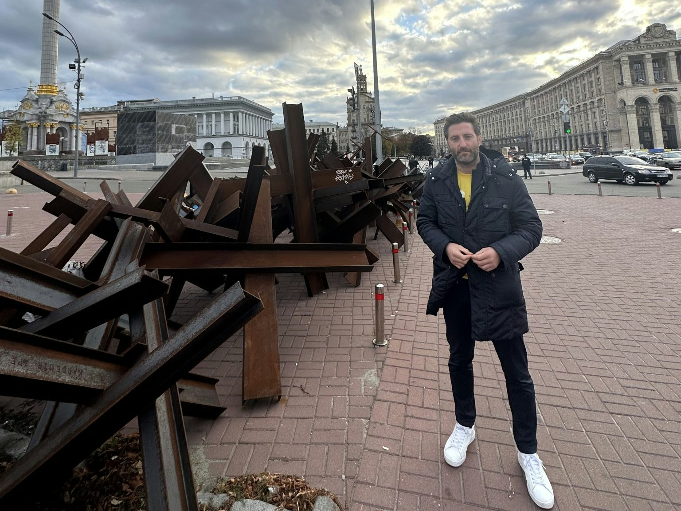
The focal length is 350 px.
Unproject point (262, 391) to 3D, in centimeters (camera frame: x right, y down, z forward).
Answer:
(-65, 113, 291)

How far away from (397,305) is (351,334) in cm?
123

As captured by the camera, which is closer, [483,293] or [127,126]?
[483,293]

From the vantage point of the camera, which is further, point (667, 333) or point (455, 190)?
point (667, 333)

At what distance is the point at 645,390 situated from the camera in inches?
122

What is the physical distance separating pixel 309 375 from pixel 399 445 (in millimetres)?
1175

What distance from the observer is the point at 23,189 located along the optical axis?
1128 inches

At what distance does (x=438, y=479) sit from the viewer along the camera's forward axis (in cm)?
223

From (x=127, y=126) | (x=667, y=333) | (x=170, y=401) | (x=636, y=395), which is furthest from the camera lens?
(x=127, y=126)

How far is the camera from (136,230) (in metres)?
3.09

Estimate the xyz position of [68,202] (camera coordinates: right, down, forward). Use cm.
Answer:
(-261, -51, 337)

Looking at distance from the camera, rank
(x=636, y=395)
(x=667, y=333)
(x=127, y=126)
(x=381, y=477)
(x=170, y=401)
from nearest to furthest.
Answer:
1. (x=170, y=401)
2. (x=381, y=477)
3. (x=636, y=395)
4. (x=667, y=333)
5. (x=127, y=126)

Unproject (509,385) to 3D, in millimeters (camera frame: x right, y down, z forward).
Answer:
(1072, 827, 2238)

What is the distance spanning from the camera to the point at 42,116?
199ft

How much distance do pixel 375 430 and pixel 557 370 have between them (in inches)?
79.9

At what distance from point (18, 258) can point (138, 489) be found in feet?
5.16

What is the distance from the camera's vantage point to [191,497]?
5.41 feet

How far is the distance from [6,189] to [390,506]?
118 feet

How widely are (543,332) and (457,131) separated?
3.20 metres

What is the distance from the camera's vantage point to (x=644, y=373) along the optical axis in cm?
335

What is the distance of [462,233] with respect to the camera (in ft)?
7.33

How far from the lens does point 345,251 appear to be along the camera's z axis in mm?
3699

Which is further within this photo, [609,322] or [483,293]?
[609,322]
